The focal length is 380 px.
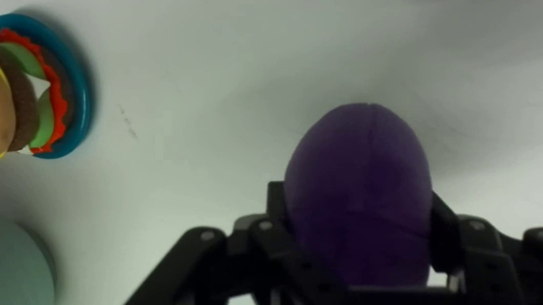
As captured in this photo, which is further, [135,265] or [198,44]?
[135,265]

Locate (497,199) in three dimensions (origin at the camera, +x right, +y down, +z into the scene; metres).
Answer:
(0.115, 0.024, 0.191)

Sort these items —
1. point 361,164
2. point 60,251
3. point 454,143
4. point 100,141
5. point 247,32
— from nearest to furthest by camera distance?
point 361,164
point 454,143
point 247,32
point 100,141
point 60,251

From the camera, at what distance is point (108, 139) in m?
0.261

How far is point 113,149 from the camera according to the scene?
26.2 cm

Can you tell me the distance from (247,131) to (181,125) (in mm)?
45

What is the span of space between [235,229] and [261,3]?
0.432 ft

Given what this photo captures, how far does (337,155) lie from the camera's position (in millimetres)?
144

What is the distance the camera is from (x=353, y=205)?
0.439 ft

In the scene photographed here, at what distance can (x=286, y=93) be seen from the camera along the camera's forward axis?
213mm

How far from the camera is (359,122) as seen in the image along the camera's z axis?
151 mm

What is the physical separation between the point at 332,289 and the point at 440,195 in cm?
13.5

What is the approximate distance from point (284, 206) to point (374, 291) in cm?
5.0

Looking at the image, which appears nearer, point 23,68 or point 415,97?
point 415,97

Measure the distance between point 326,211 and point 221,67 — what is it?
0.401 feet

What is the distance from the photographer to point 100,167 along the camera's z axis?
27.0 centimetres

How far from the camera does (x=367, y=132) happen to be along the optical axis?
147 millimetres

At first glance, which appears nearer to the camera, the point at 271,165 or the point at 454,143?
the point at 454,143

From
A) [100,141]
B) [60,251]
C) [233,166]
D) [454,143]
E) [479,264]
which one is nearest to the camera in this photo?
[479,264]

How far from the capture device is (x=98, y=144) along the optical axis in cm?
26.5

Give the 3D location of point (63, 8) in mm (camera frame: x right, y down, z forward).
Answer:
(-135, -94, 247)

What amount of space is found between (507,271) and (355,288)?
3.8cm

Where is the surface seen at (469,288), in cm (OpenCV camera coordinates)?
(4.6, 3.2, 8.8)
